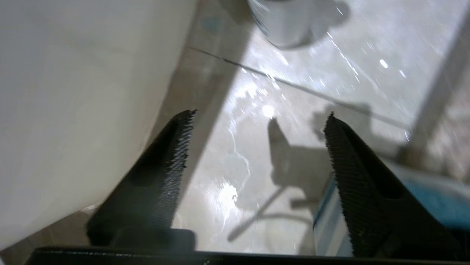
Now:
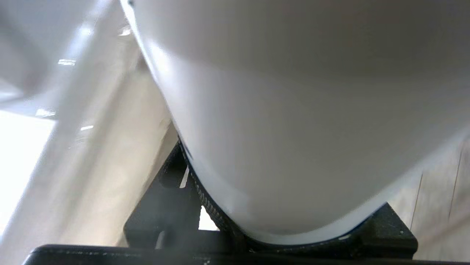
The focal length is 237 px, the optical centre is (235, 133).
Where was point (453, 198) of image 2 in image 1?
out of view
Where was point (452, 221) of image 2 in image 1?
out of view
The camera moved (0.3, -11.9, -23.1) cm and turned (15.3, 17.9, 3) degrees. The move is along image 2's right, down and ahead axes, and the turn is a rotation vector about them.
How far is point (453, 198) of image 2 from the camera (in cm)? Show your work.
Same point in image 1: out of view, so can't triangulate
Depth by eye ≈ 54.0 cm
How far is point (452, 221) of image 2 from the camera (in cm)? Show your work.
Same point in image 1: out of view, so can't triangulate
Depth by eye ≈ 52.6 cm
